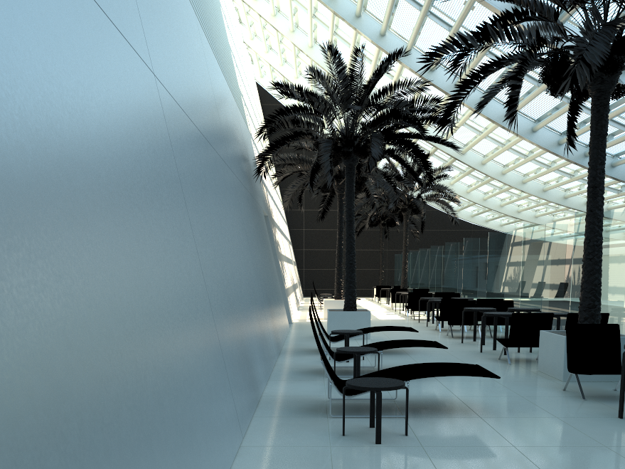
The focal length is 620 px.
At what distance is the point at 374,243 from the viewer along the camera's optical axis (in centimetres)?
3965

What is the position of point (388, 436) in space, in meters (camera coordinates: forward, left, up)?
(5.60, -0.72, -1.88)

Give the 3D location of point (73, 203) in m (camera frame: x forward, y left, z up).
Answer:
(2.83, 1.05, 0.13)

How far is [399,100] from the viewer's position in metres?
13.7

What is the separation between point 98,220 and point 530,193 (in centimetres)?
2618

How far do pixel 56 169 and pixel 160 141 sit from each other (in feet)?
8.17

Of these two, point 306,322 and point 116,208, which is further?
point 306,322

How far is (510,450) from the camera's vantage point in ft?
16.9

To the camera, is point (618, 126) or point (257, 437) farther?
point (618, 126)

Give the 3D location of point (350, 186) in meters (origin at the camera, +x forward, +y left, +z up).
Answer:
(15.08, -0.89, 1.09)

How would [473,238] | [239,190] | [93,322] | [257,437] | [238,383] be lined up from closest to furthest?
[93,322], [257,437], [238,383], [239,190], [473,238]

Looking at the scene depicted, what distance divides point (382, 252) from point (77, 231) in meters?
34.1

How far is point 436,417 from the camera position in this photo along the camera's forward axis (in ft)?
20.9

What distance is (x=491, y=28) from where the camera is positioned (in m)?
9.42

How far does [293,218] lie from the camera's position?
3978 cm

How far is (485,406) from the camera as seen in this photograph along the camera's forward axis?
6.92 metres

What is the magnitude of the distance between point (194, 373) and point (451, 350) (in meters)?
8.80

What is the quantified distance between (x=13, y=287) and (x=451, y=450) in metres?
4.15

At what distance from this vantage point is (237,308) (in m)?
7.26

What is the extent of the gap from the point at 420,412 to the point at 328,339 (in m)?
5.00

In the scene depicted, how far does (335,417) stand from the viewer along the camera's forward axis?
6.38 metres

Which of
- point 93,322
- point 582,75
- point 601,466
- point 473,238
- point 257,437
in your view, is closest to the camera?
point 93,322

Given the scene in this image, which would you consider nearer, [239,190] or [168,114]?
[168,114]
